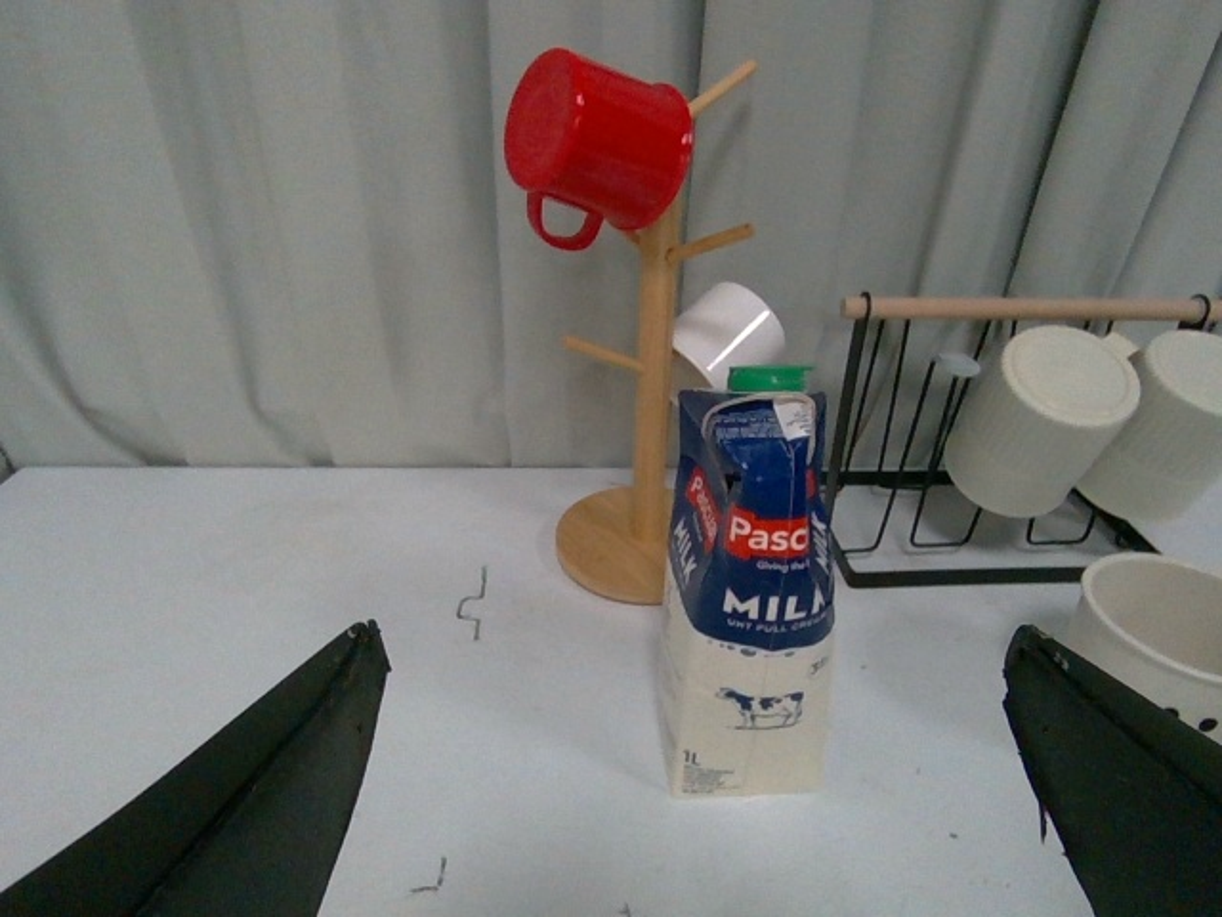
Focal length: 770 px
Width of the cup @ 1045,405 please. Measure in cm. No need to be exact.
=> 8
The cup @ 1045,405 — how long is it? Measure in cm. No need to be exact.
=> 12
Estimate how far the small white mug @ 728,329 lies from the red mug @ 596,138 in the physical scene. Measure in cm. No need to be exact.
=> 16
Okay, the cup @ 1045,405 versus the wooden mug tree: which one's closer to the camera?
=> cup
